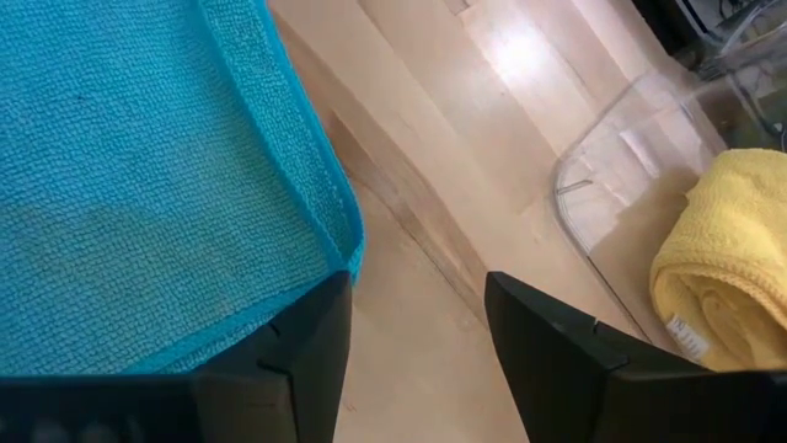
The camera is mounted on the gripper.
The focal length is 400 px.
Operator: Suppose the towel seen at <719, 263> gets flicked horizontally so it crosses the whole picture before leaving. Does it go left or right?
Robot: Left.
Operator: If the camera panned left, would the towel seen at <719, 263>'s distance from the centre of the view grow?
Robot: Yes.
